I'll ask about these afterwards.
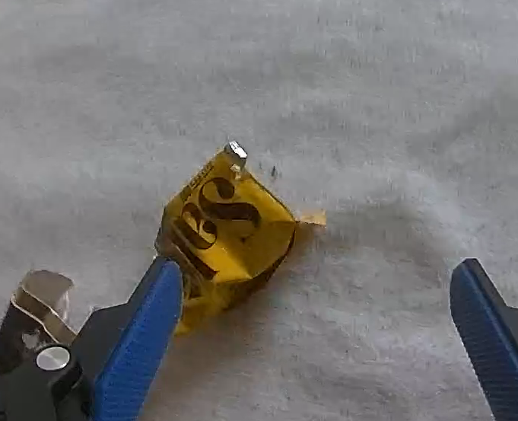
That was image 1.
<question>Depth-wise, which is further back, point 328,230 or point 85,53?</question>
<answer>point 85,53</answer>
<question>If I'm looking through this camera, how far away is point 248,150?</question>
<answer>192 mm</answer>
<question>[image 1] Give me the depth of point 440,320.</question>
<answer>153 mm</answer>
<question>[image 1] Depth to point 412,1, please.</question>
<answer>186 mm</answer>
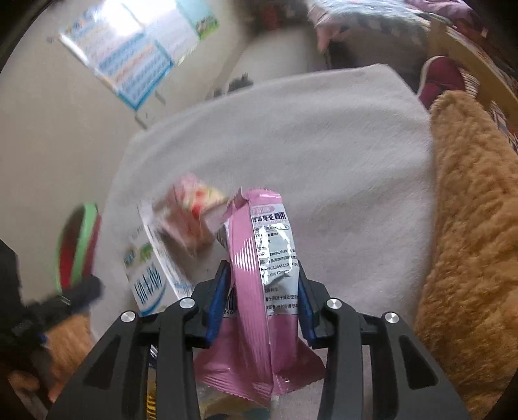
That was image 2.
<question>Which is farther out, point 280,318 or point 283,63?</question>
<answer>point 283,63</answer>
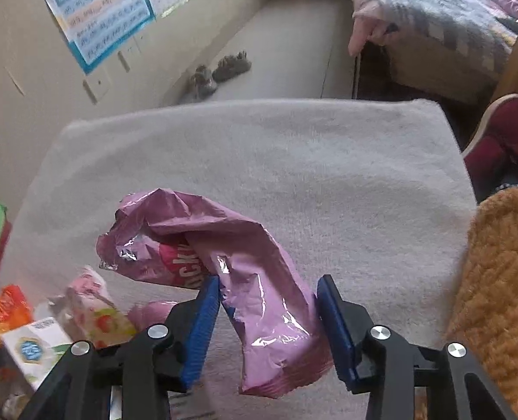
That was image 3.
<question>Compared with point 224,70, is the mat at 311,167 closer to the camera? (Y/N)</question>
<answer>Y</answer>
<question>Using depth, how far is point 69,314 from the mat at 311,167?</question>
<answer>226 mm</answer>
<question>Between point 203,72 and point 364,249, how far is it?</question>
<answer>1099 mm</answer>
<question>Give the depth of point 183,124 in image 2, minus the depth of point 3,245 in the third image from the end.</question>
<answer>73 mm</answer>
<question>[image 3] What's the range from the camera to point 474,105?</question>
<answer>393 mm</answer>
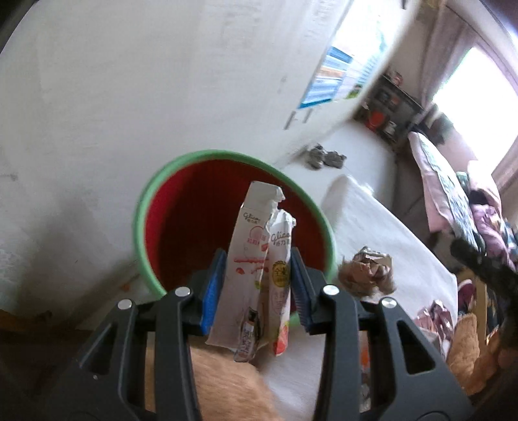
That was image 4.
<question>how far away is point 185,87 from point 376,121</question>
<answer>2578 mm</answer>
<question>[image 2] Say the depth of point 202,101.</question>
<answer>1010 mm</answer>
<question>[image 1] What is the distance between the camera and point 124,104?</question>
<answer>219 mm</answer>
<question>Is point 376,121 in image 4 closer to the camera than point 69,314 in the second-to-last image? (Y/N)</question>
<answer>N</answer>
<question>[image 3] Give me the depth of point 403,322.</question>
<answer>149 mm</answer>
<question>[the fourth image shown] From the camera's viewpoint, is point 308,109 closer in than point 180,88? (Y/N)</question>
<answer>N</answer>
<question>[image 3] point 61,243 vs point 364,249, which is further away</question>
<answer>point 61,243</answer>
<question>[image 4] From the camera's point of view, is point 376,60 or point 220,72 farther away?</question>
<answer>point 376,60</answer>
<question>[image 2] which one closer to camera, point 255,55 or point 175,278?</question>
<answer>point 175,278</answer>
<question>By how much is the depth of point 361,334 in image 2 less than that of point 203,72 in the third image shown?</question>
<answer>966 mm</answer>
